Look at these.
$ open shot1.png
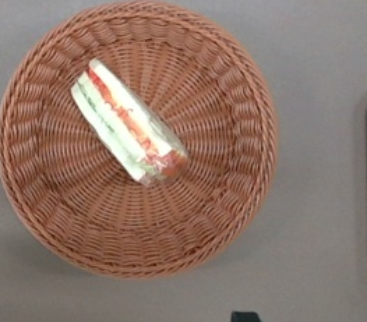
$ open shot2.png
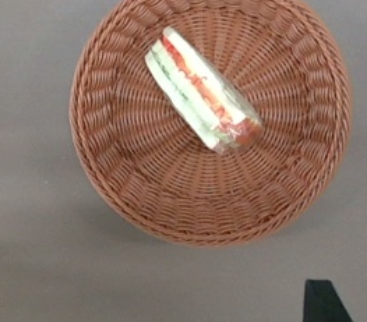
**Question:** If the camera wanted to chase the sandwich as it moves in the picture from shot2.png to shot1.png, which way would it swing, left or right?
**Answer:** Left

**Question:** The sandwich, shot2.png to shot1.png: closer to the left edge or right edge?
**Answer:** Left edge

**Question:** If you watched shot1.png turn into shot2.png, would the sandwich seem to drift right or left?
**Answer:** Right

